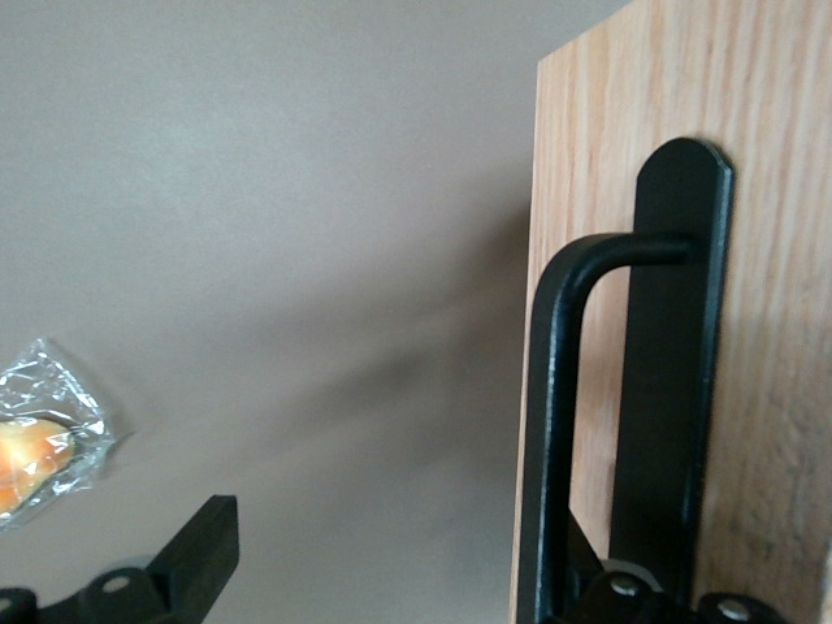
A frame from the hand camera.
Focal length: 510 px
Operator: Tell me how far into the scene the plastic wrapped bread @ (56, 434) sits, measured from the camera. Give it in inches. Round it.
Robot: Roughly 12 inches from the viewpoint.
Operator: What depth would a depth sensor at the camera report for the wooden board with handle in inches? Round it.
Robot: Estimated at 4 inches.
